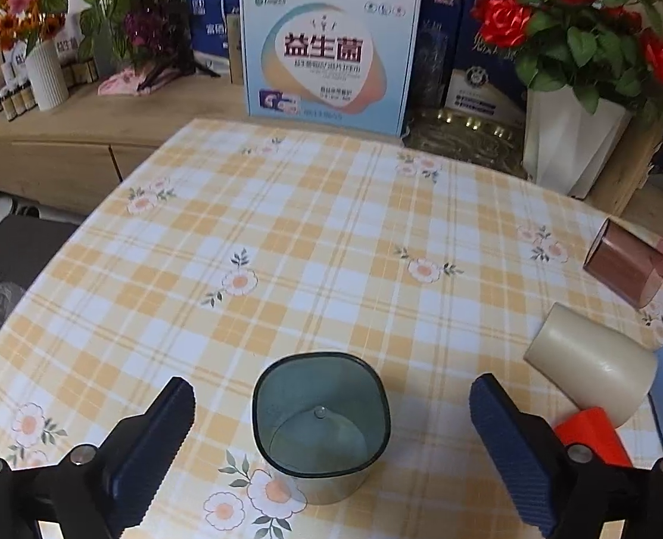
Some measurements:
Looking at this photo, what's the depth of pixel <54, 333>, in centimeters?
~26.1 cm
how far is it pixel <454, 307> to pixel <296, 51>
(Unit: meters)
~0.448 m
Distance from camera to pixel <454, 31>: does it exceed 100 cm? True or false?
false
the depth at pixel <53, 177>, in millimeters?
~715 mm
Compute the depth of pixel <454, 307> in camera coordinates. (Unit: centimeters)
~30.9 cm
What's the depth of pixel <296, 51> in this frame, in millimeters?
~498 mm
